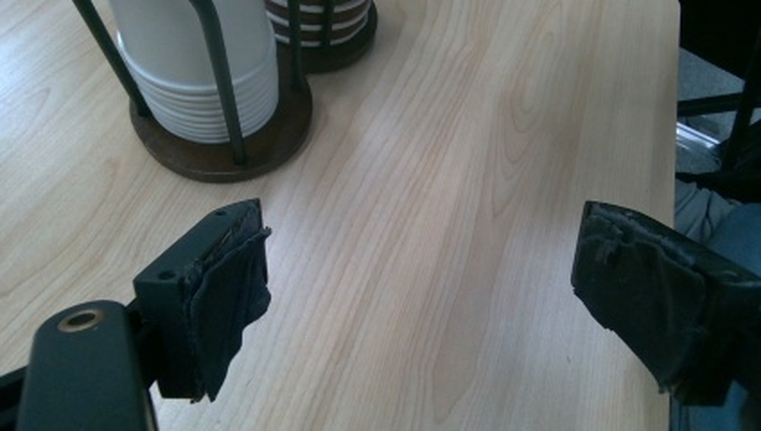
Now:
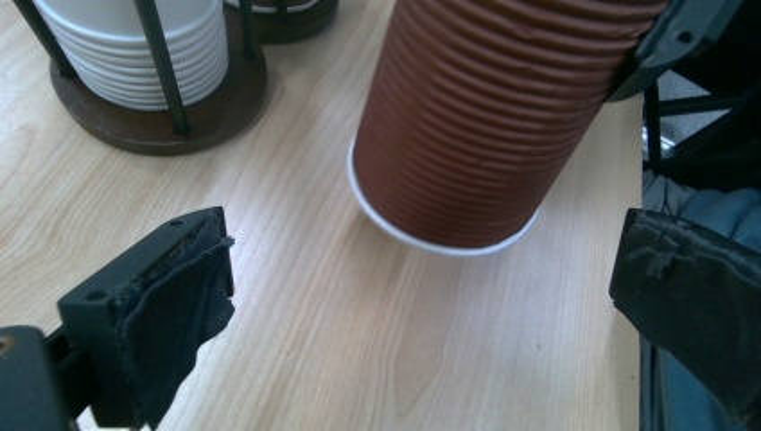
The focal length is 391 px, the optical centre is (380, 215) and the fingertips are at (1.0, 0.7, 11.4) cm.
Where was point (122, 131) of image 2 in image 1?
[190, 163]
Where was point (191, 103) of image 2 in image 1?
[248, 135]
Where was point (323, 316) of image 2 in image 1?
[367, 329]
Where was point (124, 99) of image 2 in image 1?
[191, 135]
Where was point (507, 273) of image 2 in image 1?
[537, 289]
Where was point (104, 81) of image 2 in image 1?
[175, 121]
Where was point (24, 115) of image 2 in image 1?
[108, 150]
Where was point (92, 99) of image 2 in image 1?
[164, 135]
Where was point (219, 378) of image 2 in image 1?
[278, 383]
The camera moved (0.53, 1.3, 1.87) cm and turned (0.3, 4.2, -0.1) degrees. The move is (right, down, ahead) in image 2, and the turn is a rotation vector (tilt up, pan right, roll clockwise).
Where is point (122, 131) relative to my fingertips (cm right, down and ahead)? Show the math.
In image 1: (190, 163)
Lens distortion: small
Corrected for the turn = (190, 163) rotated by (-0.3, -4.2, 0.1) degrees = (153, 163)
Shift in y = 163 - 131 = 32 px
Pixels from centre = 163 - 215 = -52 px
Depth = (focal length * move down - pixels from centre * move ahead) / shift = (391 * 1.3 - (-52) * 1.87) / 32 = (508.3 - (-97.24)) / 32 = 605.54 / 32 = 18.9 cm
Right of the camera = (x - centre x) * depth / focal length = (122 - 380) * 18.9 / 391 = -12.5 cm
Down from the camera = (y - centre y) * depth / focal length = (131 - 215) * 18.9 / 391 = -4.1 cm
From the fingertips = (right, down, depth) - fingertips = (-12.5, -4.1, 18.9) - (1.0, 0.7, 11.4) = (-13.5, -4.8, 7.5) cm
Between the fingers? no
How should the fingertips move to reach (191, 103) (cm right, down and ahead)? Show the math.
In image 1: (248, 135)
Lens distortion: small
Corrected for the turn = (248, 135) rotated by (-0.3, -4.2, 0.1) degrees = (216, 135)
Shift in y = 135 - 103 = 32 px
Pixels from centre = 135 - 215 = -80 px
Depth = (focal length * move down - pixels from centre * move ahead) / shift = (391 * 1.3 - (-80) * 1.87) / 32 = (508.3 - (-149.6)) / 32 = 657.9 / 32 = 20.6 cm
Right of the camera ~ -10.1 cm
Down from the camera ~ -6.0 cm
From the fingertips = (right, down, depth) - fingertips = (-10.1, -6.0, 20.6) - (1.0, 0.7, 11.4) = (-11.1, -6.7, 9.2) cm
Between the fingers? no
